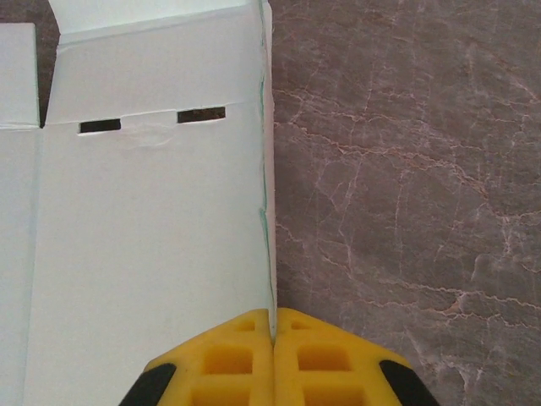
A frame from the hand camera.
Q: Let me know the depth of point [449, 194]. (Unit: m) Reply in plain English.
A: The range from the camera to point [449, 194] is 0.161 m.
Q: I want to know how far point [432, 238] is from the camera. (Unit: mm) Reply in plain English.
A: In camera coordinates, point [432, 238] has a depth of 156 mm.
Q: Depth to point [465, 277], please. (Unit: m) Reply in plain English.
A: The range from the camera to point [465, 277] is 0.152 m.
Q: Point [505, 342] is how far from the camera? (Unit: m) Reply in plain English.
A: Point [505, 342] is at a depth of 0.145 m.
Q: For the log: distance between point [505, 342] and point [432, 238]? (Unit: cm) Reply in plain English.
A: The segment joining point [505, 342] and point [432, 238] has a length of 5.3 cm.
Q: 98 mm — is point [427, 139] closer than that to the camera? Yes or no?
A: no
